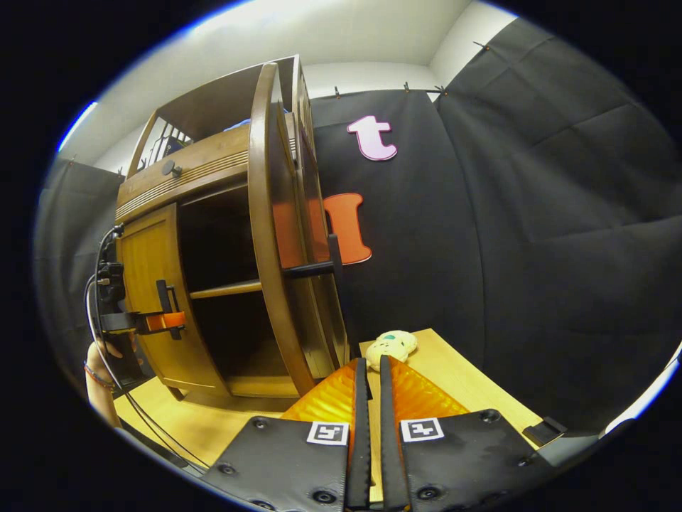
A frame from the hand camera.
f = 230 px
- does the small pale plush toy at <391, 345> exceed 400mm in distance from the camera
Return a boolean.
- True
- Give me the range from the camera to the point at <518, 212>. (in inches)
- Approximately 24.8in
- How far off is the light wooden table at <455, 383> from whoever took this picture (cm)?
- Approximately 44.3cm
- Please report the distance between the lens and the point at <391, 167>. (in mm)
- Approximately 932mm
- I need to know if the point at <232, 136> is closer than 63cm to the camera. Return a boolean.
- True
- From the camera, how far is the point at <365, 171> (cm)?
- Approximately 94.5cm
